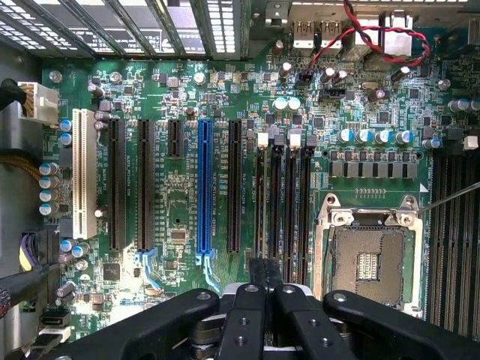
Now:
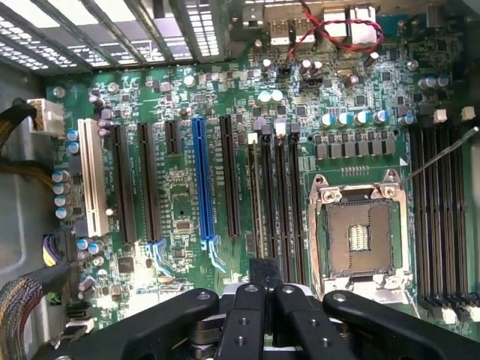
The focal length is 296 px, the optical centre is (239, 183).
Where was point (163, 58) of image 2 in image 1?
[174, 51]
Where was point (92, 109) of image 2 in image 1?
[90, 99]
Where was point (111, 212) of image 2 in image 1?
[100, 214]
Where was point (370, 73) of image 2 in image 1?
[397, 89]
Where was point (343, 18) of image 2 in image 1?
[377, 25]
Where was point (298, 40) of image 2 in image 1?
[324, 45]
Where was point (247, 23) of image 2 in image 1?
[269, 21]
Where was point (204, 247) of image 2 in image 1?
[198, 262]
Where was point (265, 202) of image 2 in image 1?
[270, 217]
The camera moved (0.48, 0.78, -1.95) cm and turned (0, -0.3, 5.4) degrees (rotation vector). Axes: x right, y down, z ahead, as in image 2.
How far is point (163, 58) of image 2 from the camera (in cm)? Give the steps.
Match in image 1: (174, 51)
Lens distortion: small
With the camera's turn undone = (174, 51) rotated by (0, 0.3, -5.4) degrees = (164, 58)
Shift in x = 164 - 163 = 1 px, too small to triangulate
Depth by eye ~ 21.4 cm
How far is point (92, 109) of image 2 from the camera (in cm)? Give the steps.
Match in image 1: (90, 99)
Lens distortion: small
With the camera's turn undone = (90, 99) rotated by (0, 0.3, -5.4) degrees = (85, 114)
Shift in x = 85 - 92 = -7 px, too small to triangulate
Depth by eye ~ 22.2 cm
